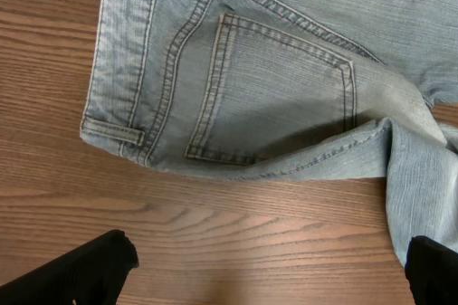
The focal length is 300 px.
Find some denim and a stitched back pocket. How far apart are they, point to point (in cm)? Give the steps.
Denim: at (271, 79), depth ≈ 26.5 cm
Stitched back pocket: at (281, 98), depth ≈ 27.1 cm
Gap across the image ≈ 1.9 cm
Depth gap = 27.1 - 26.5 = 0.6 cm
Distance = √(gap across the image² + depth gap²) = √(1.9² + 0.6²) = 2.0 cm
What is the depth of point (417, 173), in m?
0.265
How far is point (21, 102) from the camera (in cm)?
26.3
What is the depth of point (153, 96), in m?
0.265
